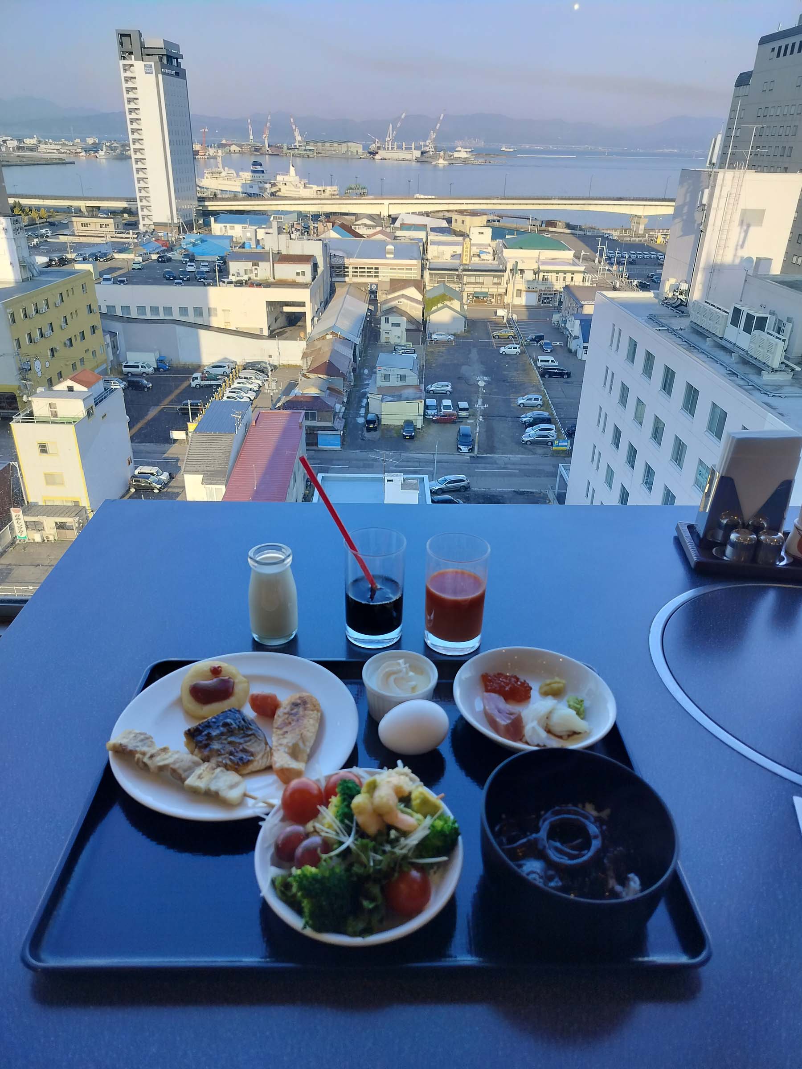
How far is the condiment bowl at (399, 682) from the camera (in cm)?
64.2
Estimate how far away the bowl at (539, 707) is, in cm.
63.0
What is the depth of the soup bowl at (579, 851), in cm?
48.4
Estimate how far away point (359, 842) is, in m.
0.46
